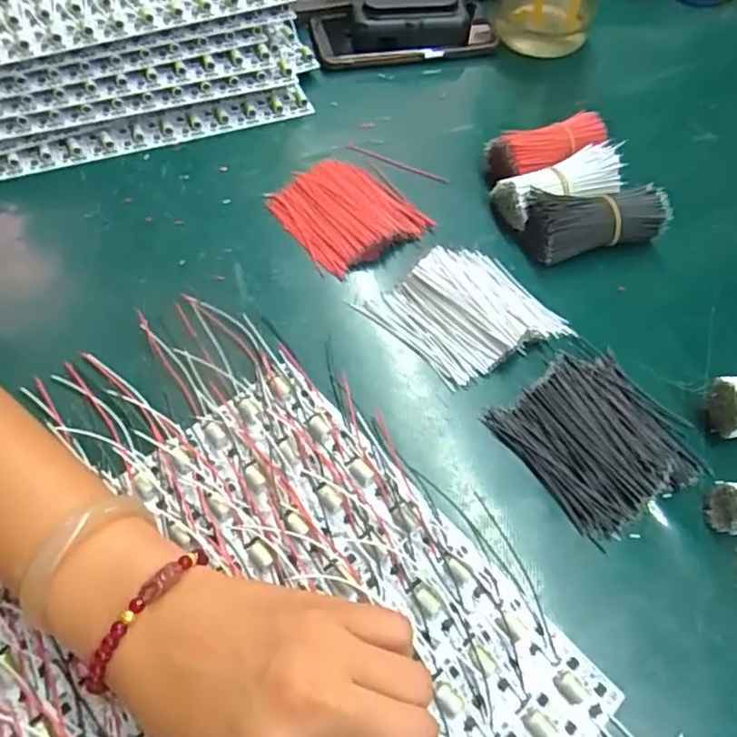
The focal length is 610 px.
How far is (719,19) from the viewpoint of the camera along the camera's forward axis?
23.20 inches

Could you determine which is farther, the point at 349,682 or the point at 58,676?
the point at 58,676

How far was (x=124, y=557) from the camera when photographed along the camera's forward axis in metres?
0.250

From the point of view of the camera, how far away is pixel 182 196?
1.469 feet

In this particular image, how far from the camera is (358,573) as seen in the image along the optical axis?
305 millimetres

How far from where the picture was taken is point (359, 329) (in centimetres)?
39.0

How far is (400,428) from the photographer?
35.1 centimetres

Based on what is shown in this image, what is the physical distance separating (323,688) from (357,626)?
0.031 metres

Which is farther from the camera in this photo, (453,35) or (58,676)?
(453,35)

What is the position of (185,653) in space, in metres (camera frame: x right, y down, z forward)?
(-0.068, 0.106, 0.227)

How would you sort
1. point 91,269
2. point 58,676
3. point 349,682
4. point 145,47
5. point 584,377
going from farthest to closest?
point 145,47 > point 91,269 > point 584,377 > point 58,676 > point 349,682

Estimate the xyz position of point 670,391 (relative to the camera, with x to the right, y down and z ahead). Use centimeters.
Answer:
(18.3, 1.4, 37.0)

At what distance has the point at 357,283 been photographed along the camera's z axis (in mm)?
410

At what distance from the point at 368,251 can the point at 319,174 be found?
8.2 cm

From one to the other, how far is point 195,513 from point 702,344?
32.3cm

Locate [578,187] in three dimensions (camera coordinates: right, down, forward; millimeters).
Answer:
(150, -129, 435)

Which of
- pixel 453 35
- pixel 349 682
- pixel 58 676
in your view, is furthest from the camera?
pixel 453 35

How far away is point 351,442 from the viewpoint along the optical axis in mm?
342

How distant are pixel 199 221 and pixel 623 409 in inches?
12.03

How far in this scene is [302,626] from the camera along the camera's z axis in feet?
0.743

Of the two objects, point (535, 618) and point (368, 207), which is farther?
point (368, 207)

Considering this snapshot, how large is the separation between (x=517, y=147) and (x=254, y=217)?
196mm

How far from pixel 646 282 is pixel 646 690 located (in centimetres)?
25.4
